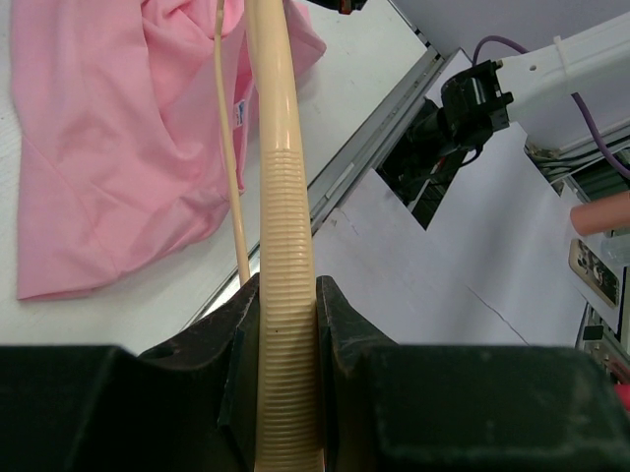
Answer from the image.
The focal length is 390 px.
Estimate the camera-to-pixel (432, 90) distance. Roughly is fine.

65 cm from the camera.

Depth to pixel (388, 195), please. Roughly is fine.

The camera is 53 cm from pixel (388, 195).

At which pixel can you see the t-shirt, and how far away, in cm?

(108, 147), 36 cm

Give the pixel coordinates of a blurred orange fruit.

I can't tell, because I don't see any blurred orange fruit.

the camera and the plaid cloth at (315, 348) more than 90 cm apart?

This photo doesn't show any plaid cloth.

